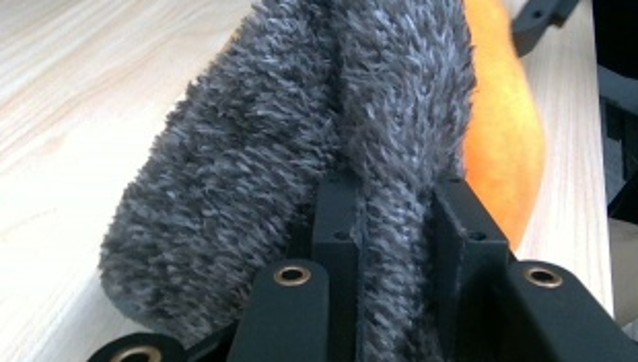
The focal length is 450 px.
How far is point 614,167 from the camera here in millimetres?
1258

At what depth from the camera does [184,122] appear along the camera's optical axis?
10.1 cm

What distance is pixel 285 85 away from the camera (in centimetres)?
9.3

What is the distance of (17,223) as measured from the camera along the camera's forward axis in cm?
17.5

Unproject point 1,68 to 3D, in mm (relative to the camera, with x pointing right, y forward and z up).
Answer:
(-147, 216, 52)

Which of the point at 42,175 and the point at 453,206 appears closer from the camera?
the point at 453,206

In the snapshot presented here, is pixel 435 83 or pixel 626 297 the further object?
pixel 626 297

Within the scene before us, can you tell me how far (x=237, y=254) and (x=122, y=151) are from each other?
0.13 meters

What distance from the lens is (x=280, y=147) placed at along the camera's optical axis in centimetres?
9.5

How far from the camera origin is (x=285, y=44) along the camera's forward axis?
92 mm

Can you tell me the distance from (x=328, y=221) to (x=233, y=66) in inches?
1.57

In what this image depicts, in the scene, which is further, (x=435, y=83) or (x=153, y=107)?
(x=153, y=107)

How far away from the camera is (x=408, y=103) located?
0.09m

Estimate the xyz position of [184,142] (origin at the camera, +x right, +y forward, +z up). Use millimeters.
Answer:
(-29, 100, 8)

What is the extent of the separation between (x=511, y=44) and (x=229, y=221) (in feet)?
0.41

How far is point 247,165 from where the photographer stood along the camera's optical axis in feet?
0.32

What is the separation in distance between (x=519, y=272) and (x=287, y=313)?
0.04 metres

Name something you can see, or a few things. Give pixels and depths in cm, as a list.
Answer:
- grey fuzzy sock (344, 114): 9.1 cm
